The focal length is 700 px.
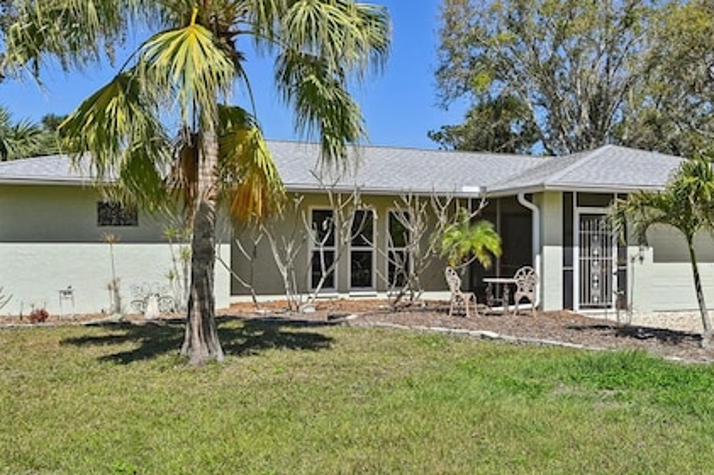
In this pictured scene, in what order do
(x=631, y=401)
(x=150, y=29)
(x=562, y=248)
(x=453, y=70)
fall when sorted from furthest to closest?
(x=453, y=70), (x=562, y=248), (x=150, y=29), (x=631, y=401)

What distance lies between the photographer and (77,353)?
983cm

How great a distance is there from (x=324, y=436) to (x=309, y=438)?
0.40 feet

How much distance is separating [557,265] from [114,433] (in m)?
10.4

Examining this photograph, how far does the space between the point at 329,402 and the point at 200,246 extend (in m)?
3.05

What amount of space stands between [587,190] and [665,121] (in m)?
20.0

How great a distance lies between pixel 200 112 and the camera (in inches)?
313

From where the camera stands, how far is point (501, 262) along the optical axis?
56.5ft

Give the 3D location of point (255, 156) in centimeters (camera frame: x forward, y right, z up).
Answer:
(882, -125, 100)

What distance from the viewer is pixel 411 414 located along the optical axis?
6.20m

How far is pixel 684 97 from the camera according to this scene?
3000cm

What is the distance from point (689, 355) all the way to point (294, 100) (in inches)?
248

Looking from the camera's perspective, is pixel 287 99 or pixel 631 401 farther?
pixel 287 99

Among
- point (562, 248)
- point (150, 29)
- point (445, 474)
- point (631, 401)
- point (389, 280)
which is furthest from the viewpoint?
point (389, 280)

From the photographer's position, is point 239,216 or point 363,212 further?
point 363,212

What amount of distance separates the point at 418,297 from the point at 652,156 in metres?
7.66

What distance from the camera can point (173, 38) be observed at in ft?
25.5

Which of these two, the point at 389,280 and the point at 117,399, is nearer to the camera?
the point at 117,399

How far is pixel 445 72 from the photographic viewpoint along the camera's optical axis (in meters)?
35.8

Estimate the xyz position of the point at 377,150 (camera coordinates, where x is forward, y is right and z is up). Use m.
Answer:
(19.14, 0.58, 2.39)

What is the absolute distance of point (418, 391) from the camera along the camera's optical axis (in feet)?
23.4

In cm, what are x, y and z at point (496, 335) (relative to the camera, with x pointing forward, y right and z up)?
(1075, 218, -153)

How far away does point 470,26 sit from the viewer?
1367 inches
